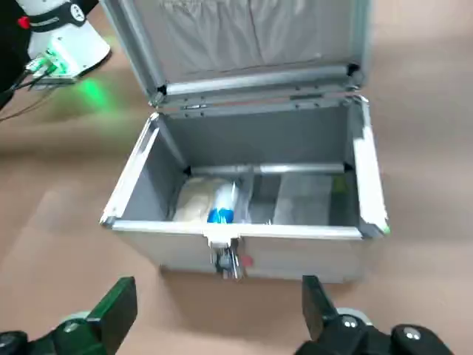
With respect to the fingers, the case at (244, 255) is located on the right.
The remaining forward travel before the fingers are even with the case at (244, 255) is 11.1 centimeters.
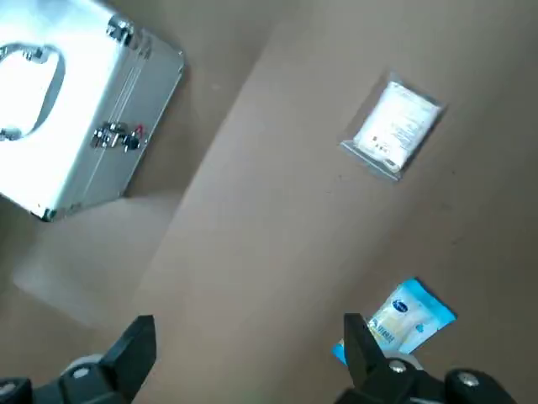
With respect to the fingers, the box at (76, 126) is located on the left.
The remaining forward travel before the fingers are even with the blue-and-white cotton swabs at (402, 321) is 32.3 centimeters.
